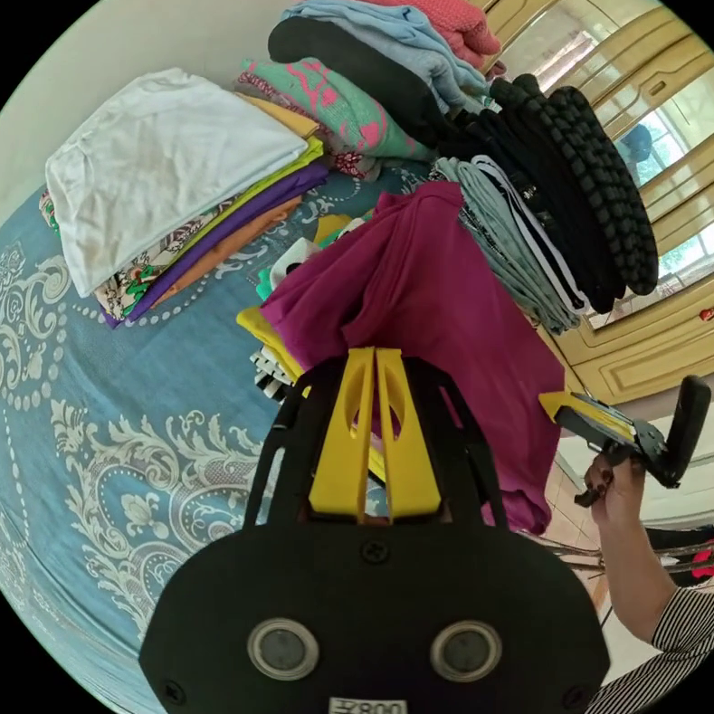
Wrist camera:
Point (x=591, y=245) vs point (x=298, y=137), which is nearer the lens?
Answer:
Point (x=298, y=137)
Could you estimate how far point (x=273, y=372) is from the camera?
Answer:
About 322 mm
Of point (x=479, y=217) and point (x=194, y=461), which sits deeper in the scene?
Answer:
Point (x=479, y=217)
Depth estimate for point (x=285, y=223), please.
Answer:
About 459 mm
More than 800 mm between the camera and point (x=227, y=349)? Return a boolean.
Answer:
False
